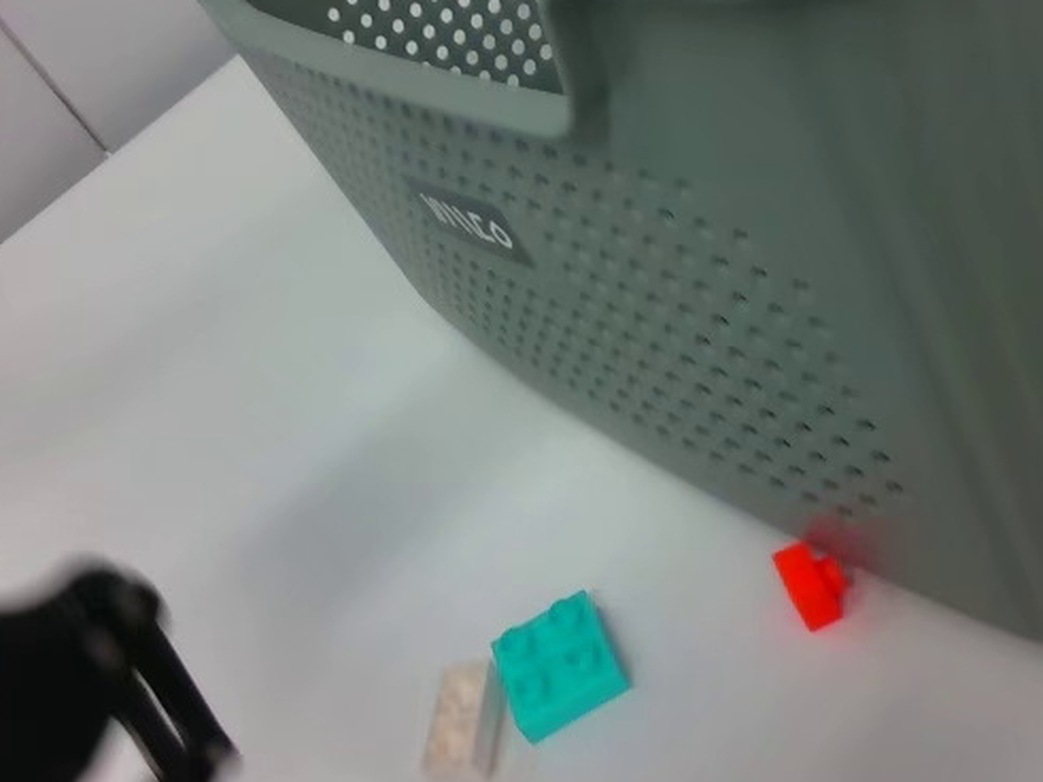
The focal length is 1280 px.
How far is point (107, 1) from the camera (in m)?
0.825
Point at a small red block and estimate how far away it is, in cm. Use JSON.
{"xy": [814, 583], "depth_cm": 32.7}
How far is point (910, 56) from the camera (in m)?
0.177
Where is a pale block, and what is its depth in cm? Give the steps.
Position in the image: (464, 723)
Edge pixels: (431, 713), (502, 728)
Size in pixels = √((502 - 431)² + (728 - 713)²) = 73 px
Real size ≈ 2.1 cm
Distance = focal length × real size / size in pixels = 1280 × 2.1 / 73 = 36.8 cm
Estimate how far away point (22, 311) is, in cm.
70.2
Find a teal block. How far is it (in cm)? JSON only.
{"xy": [559, 664], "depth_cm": 35.1}
